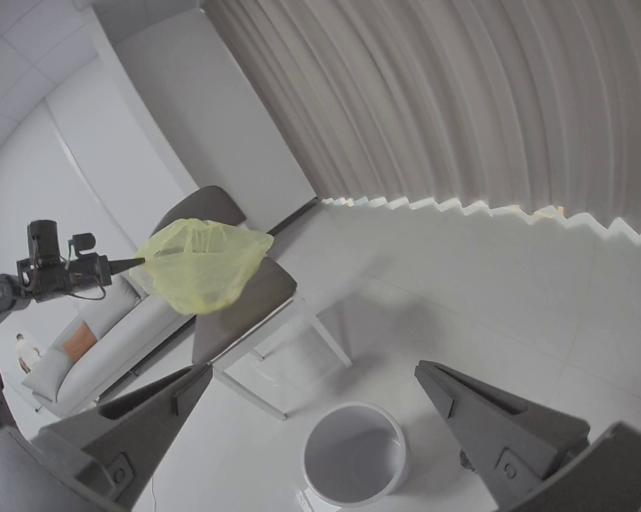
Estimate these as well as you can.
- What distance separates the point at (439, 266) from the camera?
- 966 mm
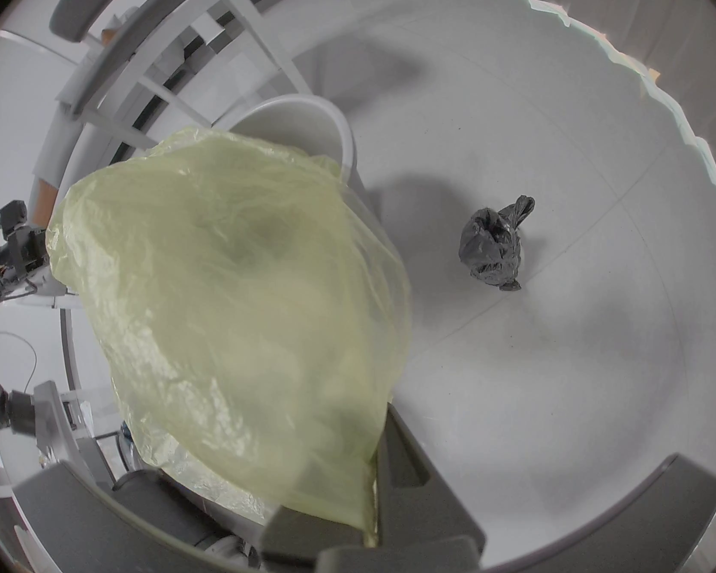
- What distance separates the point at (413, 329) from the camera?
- 366 mm
